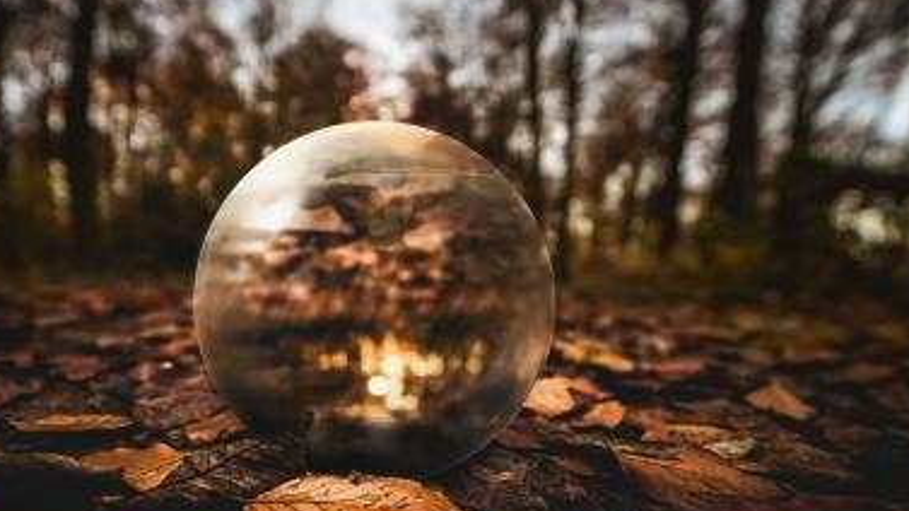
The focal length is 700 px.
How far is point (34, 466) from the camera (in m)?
0.154
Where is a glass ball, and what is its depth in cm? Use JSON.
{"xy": [377, 297], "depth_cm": 15.4}
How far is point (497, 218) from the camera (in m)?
0.164
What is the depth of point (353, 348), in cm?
15.6
